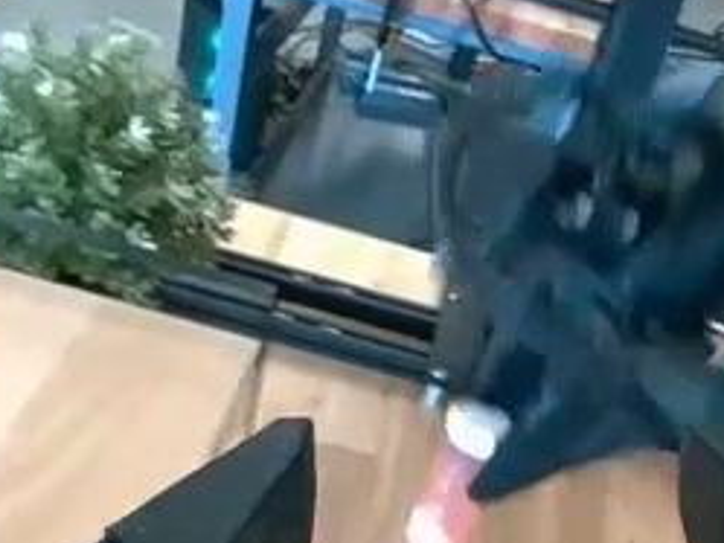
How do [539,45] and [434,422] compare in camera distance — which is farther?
[539,45]

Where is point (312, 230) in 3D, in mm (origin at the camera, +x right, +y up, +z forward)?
(-42, 36, 844)

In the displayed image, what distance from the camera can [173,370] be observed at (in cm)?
44.3

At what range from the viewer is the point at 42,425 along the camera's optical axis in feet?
1.301

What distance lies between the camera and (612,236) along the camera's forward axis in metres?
0.343

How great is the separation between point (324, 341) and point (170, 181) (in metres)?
0.206

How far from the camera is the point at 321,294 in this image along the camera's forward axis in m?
0.744

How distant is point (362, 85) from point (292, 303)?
1.955 metres

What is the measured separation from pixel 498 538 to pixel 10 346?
32.3 centimetres

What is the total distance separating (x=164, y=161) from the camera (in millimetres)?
554

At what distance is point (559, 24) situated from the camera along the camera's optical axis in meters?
1.586

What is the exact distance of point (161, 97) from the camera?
56.1 centimetres

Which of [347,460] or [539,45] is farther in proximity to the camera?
[539,45]

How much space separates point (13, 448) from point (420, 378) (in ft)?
1.221

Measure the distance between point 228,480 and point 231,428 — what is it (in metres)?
0.352

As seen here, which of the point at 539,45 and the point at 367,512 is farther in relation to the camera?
the point at 539,45

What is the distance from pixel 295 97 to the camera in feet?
8.755

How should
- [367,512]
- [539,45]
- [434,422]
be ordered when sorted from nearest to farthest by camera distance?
[367,512] < [434,422] < [539,45]

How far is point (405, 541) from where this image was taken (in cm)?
57.5

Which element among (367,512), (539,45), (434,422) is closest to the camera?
(367,512)

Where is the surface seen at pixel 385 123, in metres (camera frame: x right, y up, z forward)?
(0.074, 0.428, 2.750)

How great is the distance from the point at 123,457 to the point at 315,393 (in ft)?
0.954

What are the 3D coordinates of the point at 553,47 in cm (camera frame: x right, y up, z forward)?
(32.7, 37.8, 158.6)
